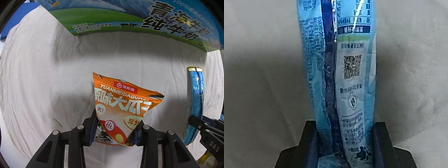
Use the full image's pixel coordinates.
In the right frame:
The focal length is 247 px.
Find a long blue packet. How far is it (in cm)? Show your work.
Location: (343, 33)
Endpoints: (307, 75), (376, 72)
Apparent span = sqrt((376 - 307)^2 + (75 - 72)^2) = 69 px
Physical span ≈ 2.7 cm
Depth = focal length * physical span / apparent span = 247 * 2.7 / 69 = 9.7 cm
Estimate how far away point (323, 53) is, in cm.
9.3
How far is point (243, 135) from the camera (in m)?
0.119
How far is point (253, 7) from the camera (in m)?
0.104
